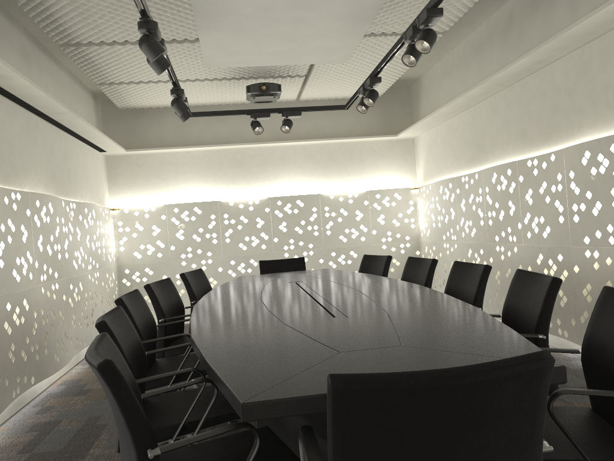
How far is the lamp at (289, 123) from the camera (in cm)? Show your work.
Endpoints: (288, 111), (288, 133)
Real size ≈ 19.4 cm
Size in the image = 133 - 111 = 22 px
Focal length ≈ 530 px
Distance = focal length · real size / size in the image = 530 · 19.4 / 22 = 467.4 cm
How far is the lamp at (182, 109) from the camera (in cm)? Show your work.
Endpoints: (172, 98), (188, 118)
Real size ≈ 19.2 cm
Size in the image = √((188 - 172)² + (118 - 98)²) = 26 px
Distance = focal length · real size / size in the image = 530 · 19.2 / 26 = 391.4 cm
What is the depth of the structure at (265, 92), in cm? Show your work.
Endpoints: (246, 93), (281, 91)
Real size ≈ 33.5 cm
Size in the image = √((281 - 246)² + (93 - 91)²) = 35 px
Distance = focal length · real size / size in the image = 530 · 33.5 / 35 = 507.3 cm
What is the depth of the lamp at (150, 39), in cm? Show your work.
Endpoints: (140, 10), (157, 59)
Real size ≈ 25.2 cm
Size in the image = √((157 - 140)² + (59 - 10)²) = 52 px
Distance = focal length · real size / size in the image = 530 · 25.2 / 52 = 256.8 cm
